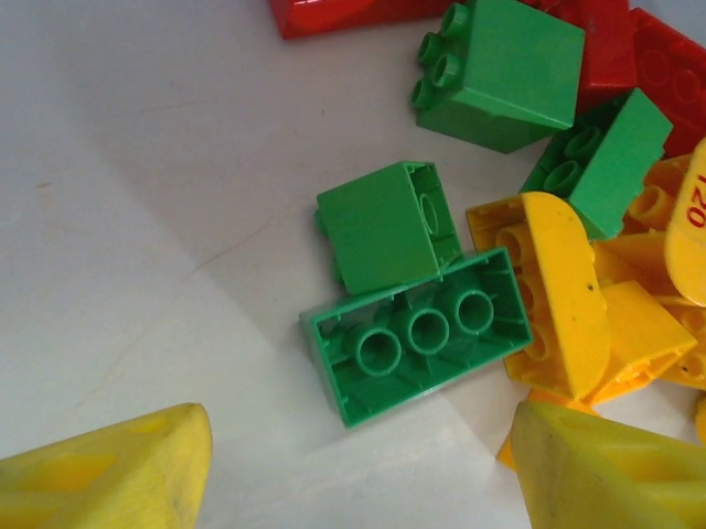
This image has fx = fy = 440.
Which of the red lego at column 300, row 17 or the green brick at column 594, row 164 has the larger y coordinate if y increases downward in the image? The green brick
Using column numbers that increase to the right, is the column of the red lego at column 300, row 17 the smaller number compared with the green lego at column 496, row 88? Yes
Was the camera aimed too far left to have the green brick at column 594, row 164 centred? Yes
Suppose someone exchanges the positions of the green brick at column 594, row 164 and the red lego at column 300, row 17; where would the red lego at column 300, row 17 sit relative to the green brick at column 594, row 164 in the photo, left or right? Right
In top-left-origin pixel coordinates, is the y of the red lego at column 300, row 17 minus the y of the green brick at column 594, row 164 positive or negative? Negative
